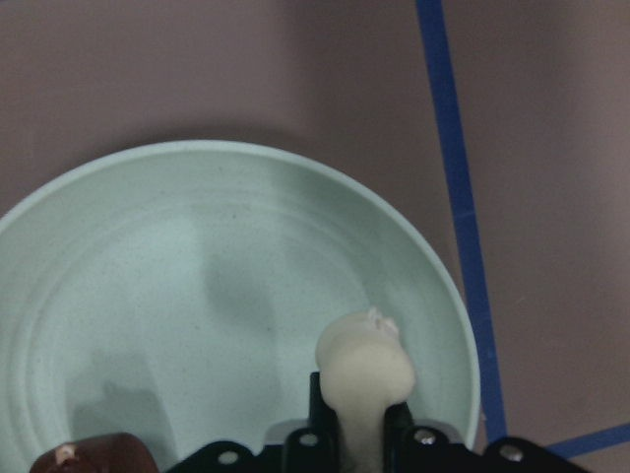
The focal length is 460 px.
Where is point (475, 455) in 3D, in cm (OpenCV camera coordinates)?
(3.9, 5.4, 11.2)

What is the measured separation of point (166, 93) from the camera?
17.0cm

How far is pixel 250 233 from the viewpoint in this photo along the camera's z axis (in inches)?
7.06

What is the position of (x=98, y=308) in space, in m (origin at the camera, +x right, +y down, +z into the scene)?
(-0.086, 0.029, 0.178)

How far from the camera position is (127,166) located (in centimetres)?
15.6

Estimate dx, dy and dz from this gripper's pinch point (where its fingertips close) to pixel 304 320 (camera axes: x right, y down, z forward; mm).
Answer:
(-18, -23, 27)

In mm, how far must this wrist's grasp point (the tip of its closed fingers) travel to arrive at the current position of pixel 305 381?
36

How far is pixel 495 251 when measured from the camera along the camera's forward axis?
19.4 centimetres

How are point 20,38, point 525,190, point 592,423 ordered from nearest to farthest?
point 20,38 < point 525,190 < point 592,423

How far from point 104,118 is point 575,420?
24.2 cm

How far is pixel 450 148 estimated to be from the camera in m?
0.184

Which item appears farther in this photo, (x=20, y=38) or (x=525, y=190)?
(x=525, y=190)

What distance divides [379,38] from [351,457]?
0.480ft

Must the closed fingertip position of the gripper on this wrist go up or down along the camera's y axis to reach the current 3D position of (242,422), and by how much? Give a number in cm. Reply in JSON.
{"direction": "down", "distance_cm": 2.0}

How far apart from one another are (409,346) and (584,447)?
0.107 meters

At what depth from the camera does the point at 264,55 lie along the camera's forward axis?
17.1cm

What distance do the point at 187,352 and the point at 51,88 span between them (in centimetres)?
11.2

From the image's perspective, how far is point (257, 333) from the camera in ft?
0.612

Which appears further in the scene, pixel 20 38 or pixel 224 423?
pixel 224 423

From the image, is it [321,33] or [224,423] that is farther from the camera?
[224,423]

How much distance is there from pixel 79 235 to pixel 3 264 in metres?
0.026

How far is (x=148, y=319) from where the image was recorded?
181 mm

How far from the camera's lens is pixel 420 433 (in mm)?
115

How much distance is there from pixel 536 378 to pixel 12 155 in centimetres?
23.6

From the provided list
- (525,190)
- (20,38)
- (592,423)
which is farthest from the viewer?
(592,423)

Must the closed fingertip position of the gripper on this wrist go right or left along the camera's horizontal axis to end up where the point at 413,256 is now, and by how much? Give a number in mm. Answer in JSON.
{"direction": "right", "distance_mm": 25}

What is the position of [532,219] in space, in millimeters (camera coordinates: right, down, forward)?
(90, -7, 193)
